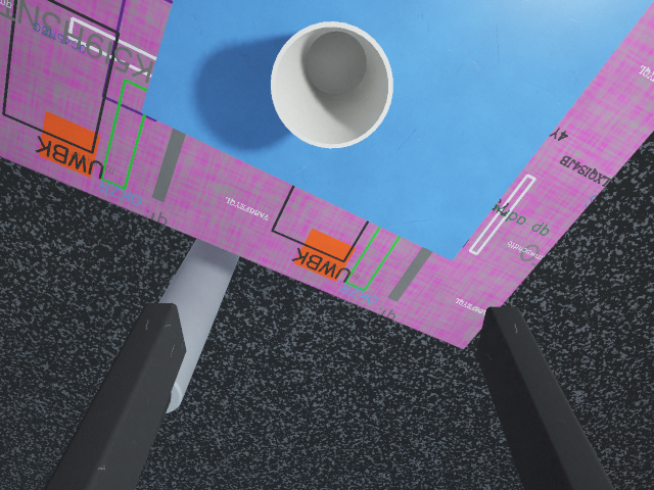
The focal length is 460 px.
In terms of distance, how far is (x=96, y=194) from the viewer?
18.79 inches

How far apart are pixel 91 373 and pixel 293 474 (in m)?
0.945

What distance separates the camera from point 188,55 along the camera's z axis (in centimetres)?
40.3

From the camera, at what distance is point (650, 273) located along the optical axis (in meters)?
1.408

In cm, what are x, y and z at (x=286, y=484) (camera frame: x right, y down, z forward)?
(-17.9, 106.6, 205.3)

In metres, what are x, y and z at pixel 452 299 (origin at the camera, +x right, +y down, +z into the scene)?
(0.142, 0.062, 0.523)

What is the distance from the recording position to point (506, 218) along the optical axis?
46.8cm

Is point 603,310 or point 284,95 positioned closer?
point 284,95

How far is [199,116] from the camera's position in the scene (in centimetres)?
43.0

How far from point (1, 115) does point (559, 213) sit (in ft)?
1.808

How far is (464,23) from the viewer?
380 millimetres

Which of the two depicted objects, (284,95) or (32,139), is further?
(32,139)

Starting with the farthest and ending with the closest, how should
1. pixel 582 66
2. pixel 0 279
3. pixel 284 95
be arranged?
pixel 0 279 > pixel 582 66 > pixel 284 95

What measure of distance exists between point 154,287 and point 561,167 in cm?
136.6

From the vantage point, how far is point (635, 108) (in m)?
0.408

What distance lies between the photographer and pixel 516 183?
448mm

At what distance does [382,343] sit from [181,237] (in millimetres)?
762

